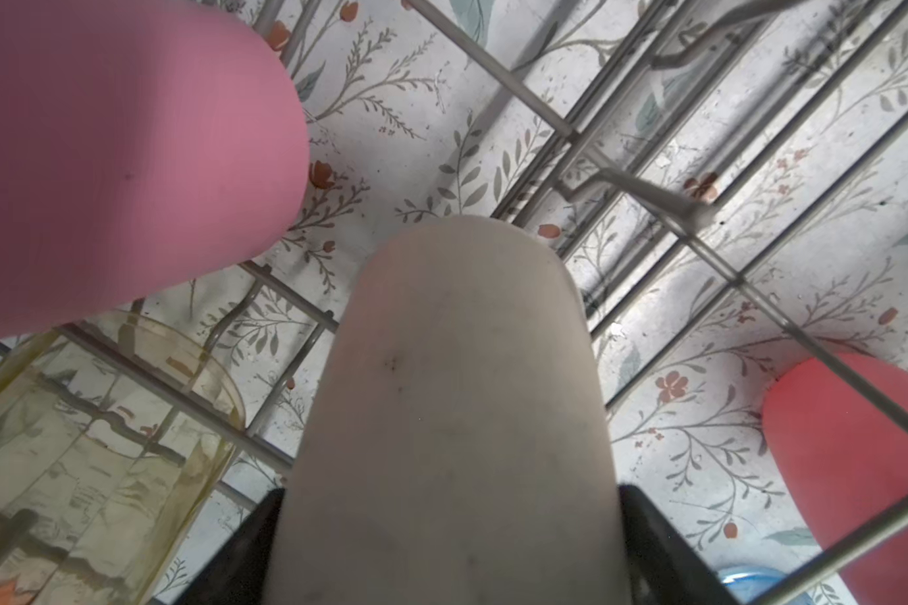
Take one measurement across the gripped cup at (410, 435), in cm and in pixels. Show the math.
Real span: about 5.8 cm
Edge pixels: (303, 435), (608, 435)
Apparent span = 608 - 303 = 305 px
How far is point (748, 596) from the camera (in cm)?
23.0
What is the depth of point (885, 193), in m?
0.176
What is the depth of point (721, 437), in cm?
21.7
